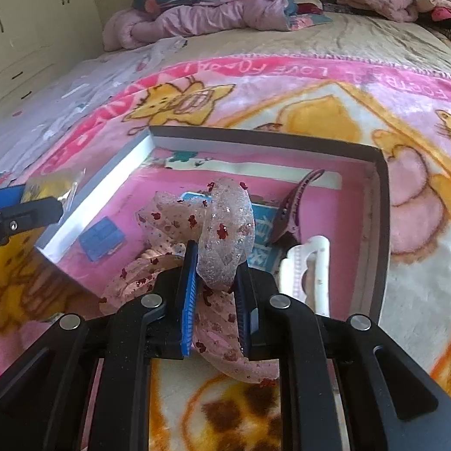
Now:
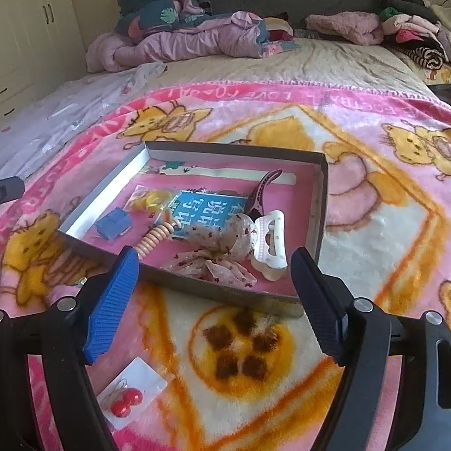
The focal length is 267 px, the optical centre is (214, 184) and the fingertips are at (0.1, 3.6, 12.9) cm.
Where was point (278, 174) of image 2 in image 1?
[320, 174]
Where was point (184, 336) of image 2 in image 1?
[178, 408]
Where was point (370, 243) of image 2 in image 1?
[436, 282]
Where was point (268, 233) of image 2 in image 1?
[306, 272]
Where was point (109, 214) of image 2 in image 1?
[96, 226]
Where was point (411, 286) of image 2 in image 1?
out of view
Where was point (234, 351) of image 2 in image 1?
[242, 435]
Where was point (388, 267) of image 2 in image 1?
out of view
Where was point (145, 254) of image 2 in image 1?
[135, 286]
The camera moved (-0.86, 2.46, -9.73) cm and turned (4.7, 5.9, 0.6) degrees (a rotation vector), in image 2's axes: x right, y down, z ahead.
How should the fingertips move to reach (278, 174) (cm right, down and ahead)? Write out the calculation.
Match in image 1: (320, 174)
Lens distortion: small
With the camera's turn undone = (320, 174) rotated by (-4.7, -5.9, -0.6) degrees = (289, 195)
Parallax in y = 195 − 174 = 21 px
Pixels from centre = 195 − 184 = 11 px
Depth = (focal length × move down − pixels from centre × move ahead) / parallax = (267 × 2.46 − 11 × (-9.73)) / 21 = (656.82 − (-107.03)) / 21 = 763.85 / 21 = 36.4 cm
Right of the camera ≈ 9.0 cm
Down from the camera ≈ -1.5 cm
Offset = (right, down, depth) − fingertips = (9.0, -1.5, 36.4) − (0.1, 3.6, 12.9) = (8.9, -5.1, 23.5) cm
Between the fingers? no
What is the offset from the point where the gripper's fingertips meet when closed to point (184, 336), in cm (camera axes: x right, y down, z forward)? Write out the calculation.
Match in image 1: (178, 408)
Lens distortion: too large to triangulate
Depth ≈ 21.4 cm
Right of the camera ≈ -2.7 cm
Down from the camera ≈ 13.9 cm
Offset = (right, down, depth) − fingertips = (-2.7, 13.9, 21.4) − (0.1, 3.6, 12.9) = (-2.8, 10.3, 8.5) cm
Between the fingers? no
